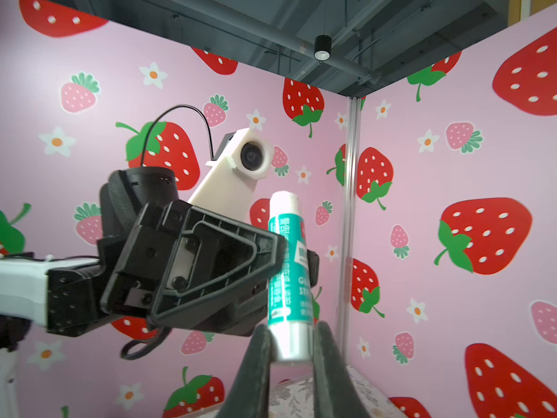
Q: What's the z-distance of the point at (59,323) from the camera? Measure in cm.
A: 22.7 cm
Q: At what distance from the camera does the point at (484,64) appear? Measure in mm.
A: 501 mm
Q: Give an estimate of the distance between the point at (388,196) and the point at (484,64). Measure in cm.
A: 36.4 cm
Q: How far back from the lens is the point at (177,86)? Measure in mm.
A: 613 mm
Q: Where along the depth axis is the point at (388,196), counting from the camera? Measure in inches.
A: 28.3 in
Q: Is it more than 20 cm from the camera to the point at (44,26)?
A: Yes
